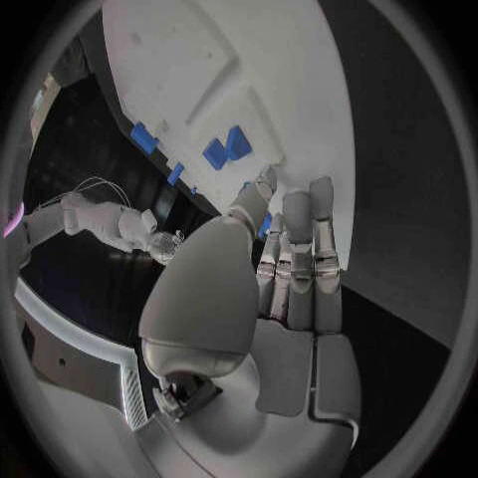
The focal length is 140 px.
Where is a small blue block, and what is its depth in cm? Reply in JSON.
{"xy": [238, 146], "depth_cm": 9.5}
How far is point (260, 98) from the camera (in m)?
0.068
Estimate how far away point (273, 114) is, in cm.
7.3
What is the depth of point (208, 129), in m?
0.117
